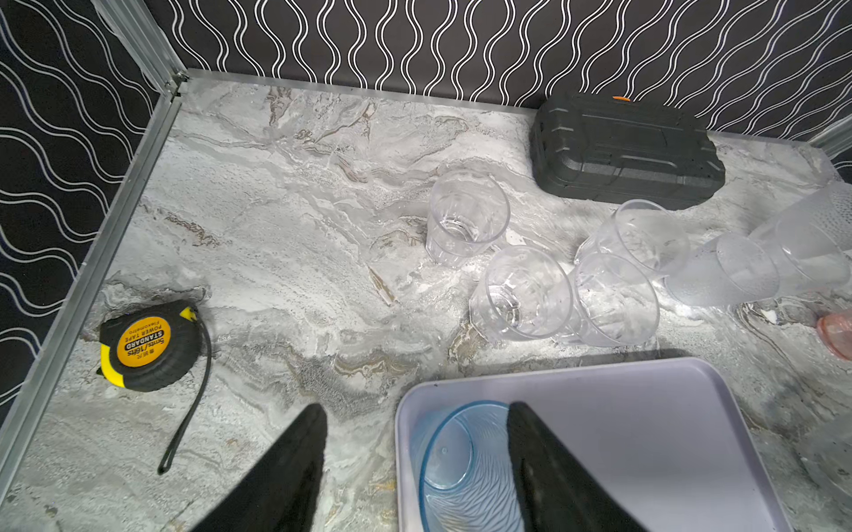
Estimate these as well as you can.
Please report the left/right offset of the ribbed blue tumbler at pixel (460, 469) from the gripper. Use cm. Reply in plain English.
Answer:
Seen from the wrist camera, the ribbed blue tumbler at pixel (460, 469) is offset from the fingertips by 3.8 cm to the right.
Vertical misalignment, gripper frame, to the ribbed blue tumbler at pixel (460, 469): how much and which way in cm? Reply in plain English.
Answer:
In the wrist camera image, the vertical offset of the ribbed blue tumbler at pixel (460, 469) from the gripper's pointing line is 20.9 cm down.
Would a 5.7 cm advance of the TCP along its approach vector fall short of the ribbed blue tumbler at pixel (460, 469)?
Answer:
Yes.
